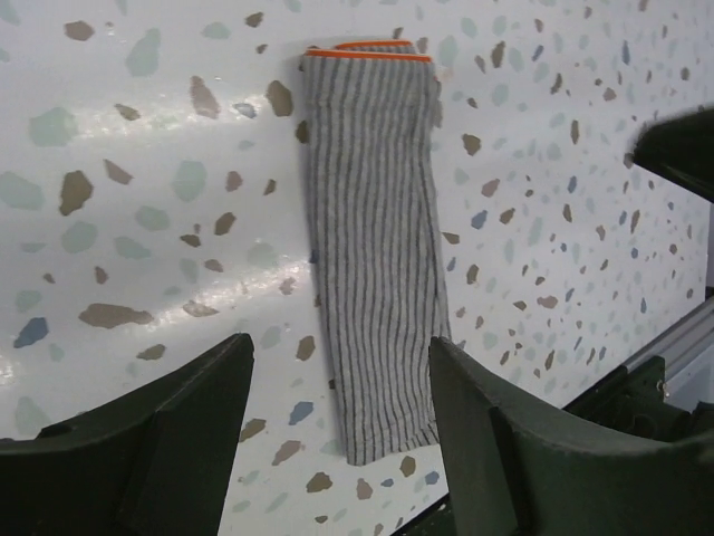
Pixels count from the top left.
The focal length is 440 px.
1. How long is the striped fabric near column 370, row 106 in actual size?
0.261 metres.
